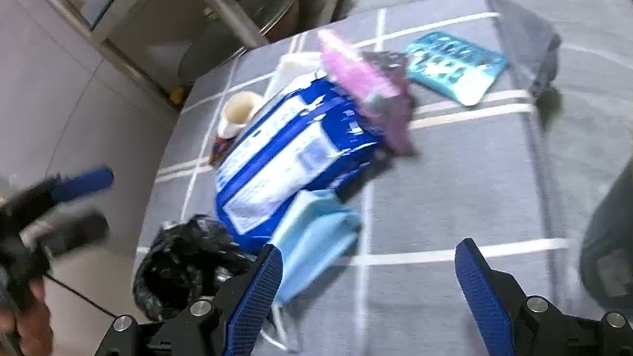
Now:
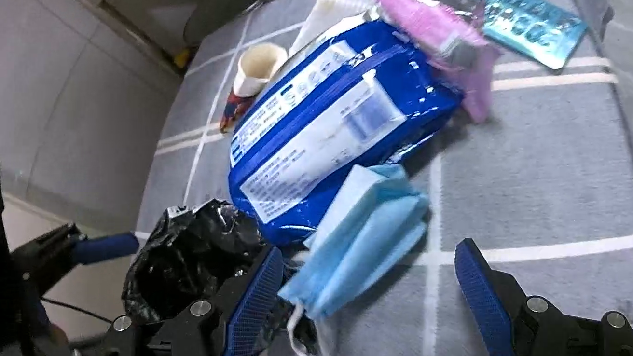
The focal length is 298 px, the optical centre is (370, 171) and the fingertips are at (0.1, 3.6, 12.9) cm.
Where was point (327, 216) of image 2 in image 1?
[278, 227]
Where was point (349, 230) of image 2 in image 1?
[292, 238]
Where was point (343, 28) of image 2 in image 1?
[297, 85]
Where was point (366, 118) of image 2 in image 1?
[312, 155]
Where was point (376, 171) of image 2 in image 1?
[317, 194]
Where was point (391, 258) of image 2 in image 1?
[326, 260]
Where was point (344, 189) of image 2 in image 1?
[292, 208]
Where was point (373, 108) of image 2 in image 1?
[317, 147]
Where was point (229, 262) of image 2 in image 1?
[212, 262]
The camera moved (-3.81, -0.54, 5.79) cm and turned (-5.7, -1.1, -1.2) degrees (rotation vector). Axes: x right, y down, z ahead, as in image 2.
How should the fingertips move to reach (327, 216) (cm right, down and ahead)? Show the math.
In image 1: (278, 227)
Lens distortion: too large to triangulate
Estimated depth ≈ 14.9 cm
Right of the camera = (x − centre x) × depth ÷ focal length = (327 − 370) × 14.9 ÷ 298 = -2.2 cm
Down from the camera = (y − centre y) × depth ÷ focal length = (216 − 171) × 14.9 ÷ 298 = 2.2 cm
From the fingertips = (right, down, depth) − fingertips = (-2.2, 2.2, 14.9) − (0.1, 3.6, 12.9) = (-2.3, -1.4, 2.0) cm
Between the fingers? no
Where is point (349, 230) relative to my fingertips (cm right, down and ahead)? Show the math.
In image 1: (292, 238)
Lens distortion: small
Corrected for the turn = (292, 238) rotated by (5.7, 1.1, 1.2) degrees = (298, 206)
Parallax in x = 298 − 349 = -51 px
Pixels from centre = 298 − 370 = -72 px
Depth = (focal length × move right − pixels from centre × move ahead) ÷ parallax = (298 × (-3.81) − (-72) × 5.79) ÷ (-51) = (-1135.38 − (-416.88)) ÷ (-51) = -718.5 ÷ (-51) = 14.1 cm
Right of the camera = (x − centre x) × depth ÷ focal length = (349 − 370) × 14.1 ÷ 298 = -1.0 cm
Down from the camera = (y − centre y) × depth ÷ focal length = (230 − 171) × 14.1 ÷ 298 = 2.8 cm
From the fingertips = (right, down, depth) − fingertips = (-1.0, 2.8, 14.1) − (0.1, 3.6, 12.9) = (-1.1, -0.8, 1.2) cm
Between the fingers? maybe
